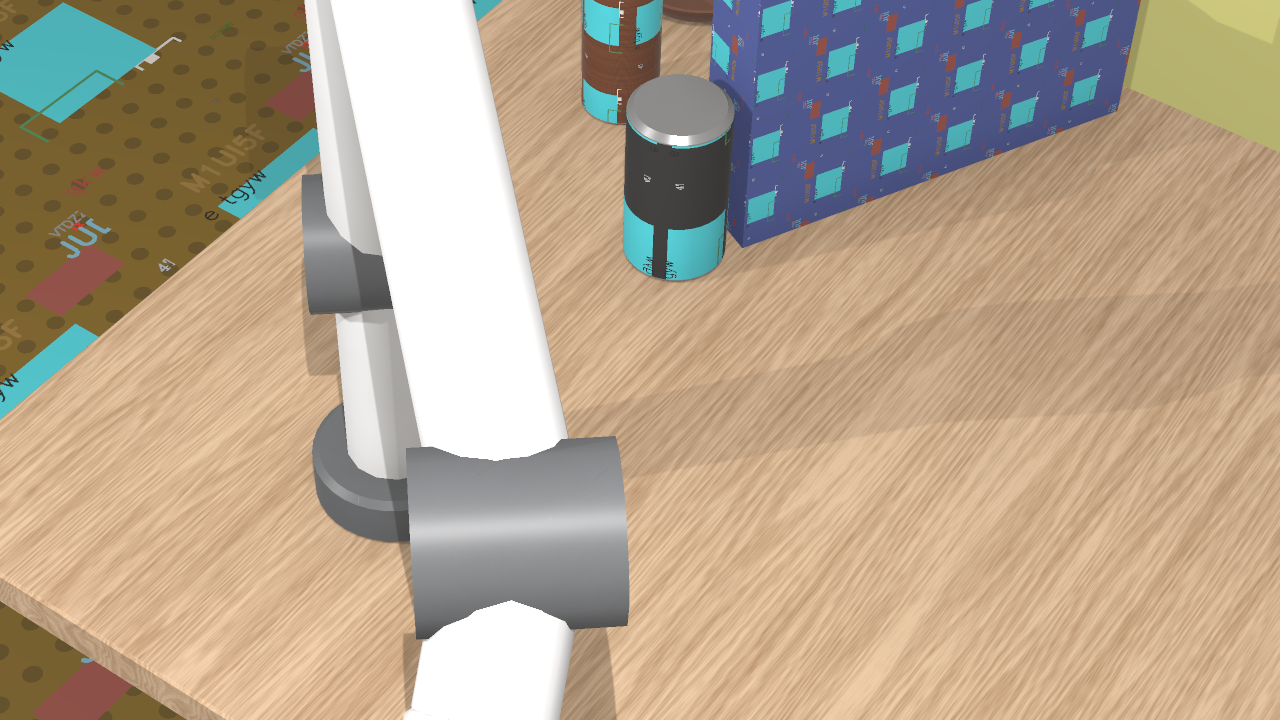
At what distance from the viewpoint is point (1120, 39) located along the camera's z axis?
165.6 cm

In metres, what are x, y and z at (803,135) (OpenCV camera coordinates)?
(0.102, -0.141, 1.560)

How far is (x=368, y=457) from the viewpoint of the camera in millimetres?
1408

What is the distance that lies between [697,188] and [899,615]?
0.298 meters

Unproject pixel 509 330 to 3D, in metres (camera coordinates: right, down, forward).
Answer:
(-0.050, -0.011, 0.950)

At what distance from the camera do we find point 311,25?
1.166 metres

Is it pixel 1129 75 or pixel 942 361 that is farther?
pixel 1129 75

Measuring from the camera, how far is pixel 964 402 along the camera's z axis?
59.69 inches

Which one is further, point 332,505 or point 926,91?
point 926,91

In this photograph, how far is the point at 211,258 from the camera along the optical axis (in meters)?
1.587

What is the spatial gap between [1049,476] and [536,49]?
50.1 cm

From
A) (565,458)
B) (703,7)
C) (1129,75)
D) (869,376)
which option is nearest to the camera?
(565,458)

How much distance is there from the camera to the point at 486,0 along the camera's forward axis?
9.564ft

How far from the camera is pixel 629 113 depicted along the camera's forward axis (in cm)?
151.2

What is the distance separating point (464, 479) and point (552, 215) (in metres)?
0.711

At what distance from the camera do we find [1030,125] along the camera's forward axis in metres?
1.670

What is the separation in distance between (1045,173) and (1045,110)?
0.043 metres
